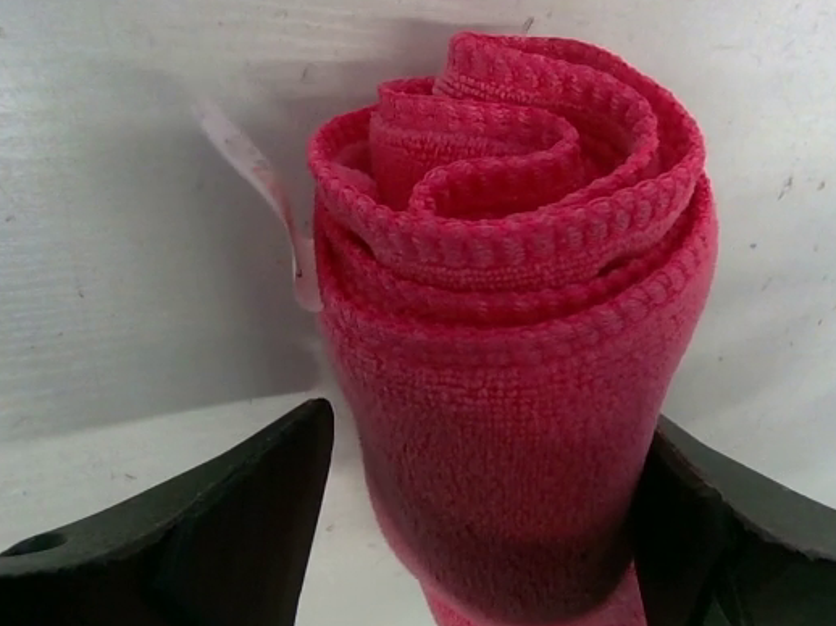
Does the white tag @ (225, 134) appear on the right-hand side relative to the gripper? True or false?
Answer:
False
Please report the left/right offset of the pink towel @ (518, 226) from the gripper. (Unit: metres) Reply in plain English.
Answer:
About 0.009m right, I think.
How far does the hand need to go straight ahead to be even with the white tag @ (225, 134)? (Unit: metres) Reply in plain English.
Answer:
0.019m along the approach axis.
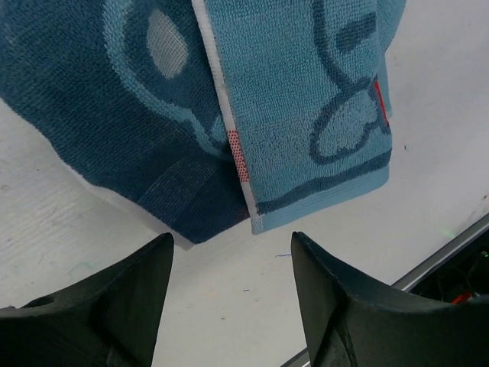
Please report the left/right offset of the towel @ (219, 112) from the gripper. (Unit: metres) Reply in plain English.
Answer:
About 0.006m left, I think.
How far does the hand need to go straight ahead to be even with the towel @ (219, 112)? (Unit: metres) Reply in plain English.
Answer:
0.040m along the approach axis.
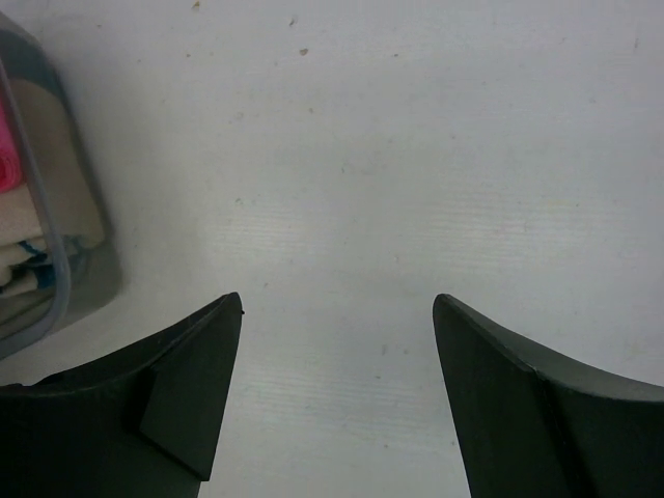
Please report the left/right offset of the pink towel @ (10, 165) from the gripper. (Unit: metres) Reply in plain English.
Answer:
About 0.203m left, I think.
How far does the hand need to go straight ahead to be even with the pink towel @ (10, 165)? (Unit: metres) Reply in plain English.
Answer:
0.121m along the approach axis.
